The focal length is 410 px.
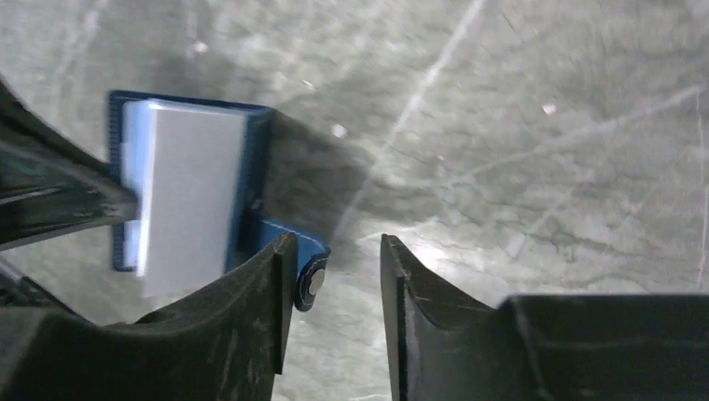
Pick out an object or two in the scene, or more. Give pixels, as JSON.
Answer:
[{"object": "snap strap", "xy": [311, 282]}]

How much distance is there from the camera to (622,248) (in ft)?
0.505

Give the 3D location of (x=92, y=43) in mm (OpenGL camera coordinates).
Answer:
(-200, 120, -303)

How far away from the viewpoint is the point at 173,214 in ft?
0.670

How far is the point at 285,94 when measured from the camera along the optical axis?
0.725 feet

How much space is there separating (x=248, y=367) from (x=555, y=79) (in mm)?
148

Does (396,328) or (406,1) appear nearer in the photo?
(396,328)

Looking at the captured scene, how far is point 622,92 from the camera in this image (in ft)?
0.478

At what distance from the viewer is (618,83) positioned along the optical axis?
0.146 meters

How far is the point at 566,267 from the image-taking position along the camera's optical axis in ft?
0.540

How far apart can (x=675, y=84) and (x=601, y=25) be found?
0.033 meters

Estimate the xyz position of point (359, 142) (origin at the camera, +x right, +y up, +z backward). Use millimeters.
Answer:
(3, 29, -203)

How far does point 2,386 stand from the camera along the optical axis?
3.1 centimetres

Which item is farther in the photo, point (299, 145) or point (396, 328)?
point (299, 145)

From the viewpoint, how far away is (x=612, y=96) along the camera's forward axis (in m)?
0.147

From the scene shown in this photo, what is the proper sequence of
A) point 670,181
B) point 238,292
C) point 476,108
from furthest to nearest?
1. point 476,108
2. point 670,181
3. point 238,292

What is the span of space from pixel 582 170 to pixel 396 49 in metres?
0.095

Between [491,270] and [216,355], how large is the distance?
0.467 feet
